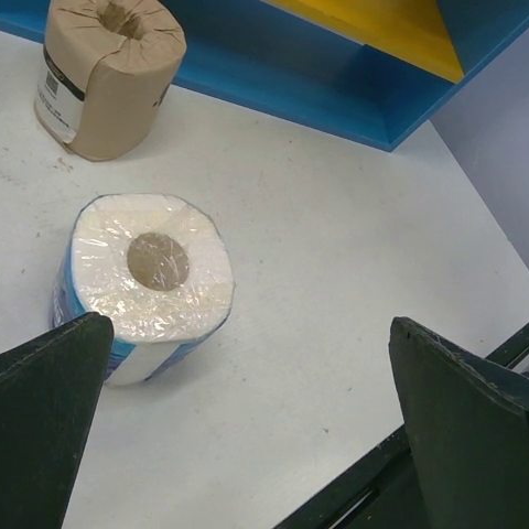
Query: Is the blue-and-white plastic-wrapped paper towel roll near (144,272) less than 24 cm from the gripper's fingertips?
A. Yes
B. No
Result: A
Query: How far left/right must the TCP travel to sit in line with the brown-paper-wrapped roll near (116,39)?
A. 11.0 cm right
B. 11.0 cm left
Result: B
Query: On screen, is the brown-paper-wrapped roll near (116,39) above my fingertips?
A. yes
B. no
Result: A
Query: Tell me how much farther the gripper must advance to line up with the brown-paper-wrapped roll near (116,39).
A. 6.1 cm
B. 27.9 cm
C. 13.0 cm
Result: B
